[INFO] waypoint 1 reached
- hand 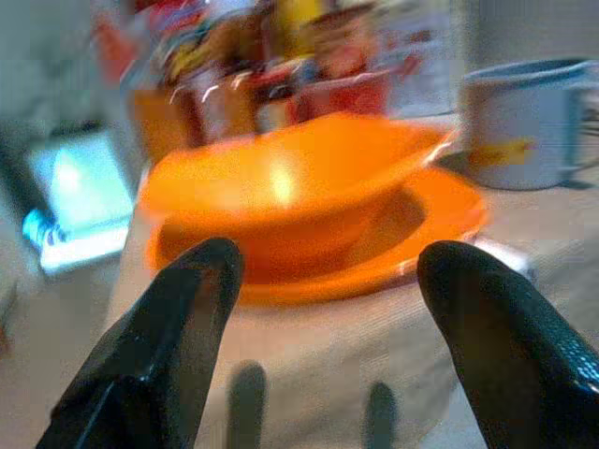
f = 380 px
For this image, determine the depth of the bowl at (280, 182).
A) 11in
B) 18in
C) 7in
A
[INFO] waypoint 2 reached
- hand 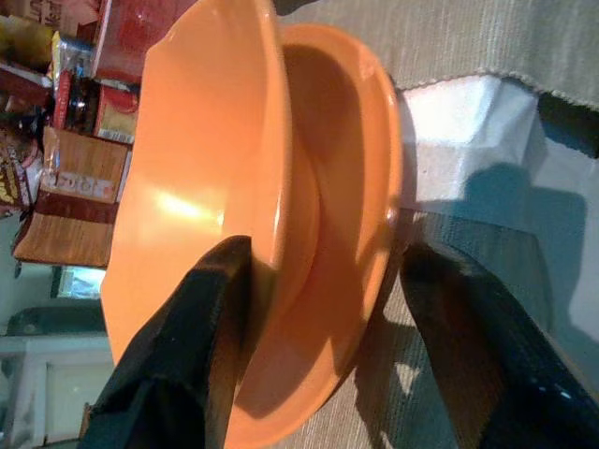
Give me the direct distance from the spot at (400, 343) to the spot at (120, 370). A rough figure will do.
3in
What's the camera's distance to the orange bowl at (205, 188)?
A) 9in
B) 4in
A
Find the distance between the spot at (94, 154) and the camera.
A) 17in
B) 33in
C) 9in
A
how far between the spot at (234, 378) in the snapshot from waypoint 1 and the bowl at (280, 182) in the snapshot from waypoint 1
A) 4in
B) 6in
B
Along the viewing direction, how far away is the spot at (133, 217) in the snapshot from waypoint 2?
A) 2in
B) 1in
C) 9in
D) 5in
C
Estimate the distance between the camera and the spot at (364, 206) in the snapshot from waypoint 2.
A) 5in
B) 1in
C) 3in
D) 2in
A
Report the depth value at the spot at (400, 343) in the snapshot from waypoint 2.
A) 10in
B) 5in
B
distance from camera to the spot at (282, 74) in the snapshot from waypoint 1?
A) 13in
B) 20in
B
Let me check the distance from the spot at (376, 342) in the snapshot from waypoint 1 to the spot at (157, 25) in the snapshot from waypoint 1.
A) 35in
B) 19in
B
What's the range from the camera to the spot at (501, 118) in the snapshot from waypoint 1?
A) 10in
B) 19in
A
